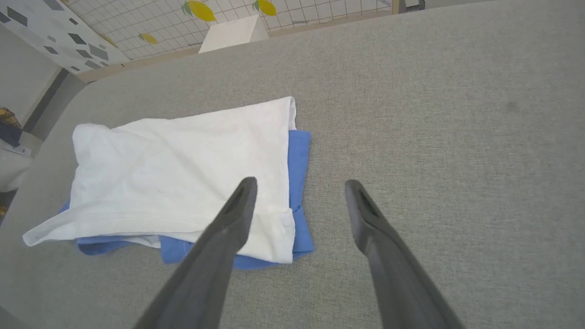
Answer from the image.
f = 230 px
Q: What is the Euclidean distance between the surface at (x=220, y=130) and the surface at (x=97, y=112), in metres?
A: 0.357 m
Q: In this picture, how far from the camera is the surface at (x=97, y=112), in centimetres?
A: 44.3 cm
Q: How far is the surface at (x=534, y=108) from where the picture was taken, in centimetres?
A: 19.4 cm
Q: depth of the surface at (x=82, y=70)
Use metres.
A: 1.292 m
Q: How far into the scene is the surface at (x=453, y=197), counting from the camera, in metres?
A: 0.182 m
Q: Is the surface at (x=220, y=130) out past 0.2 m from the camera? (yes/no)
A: yes
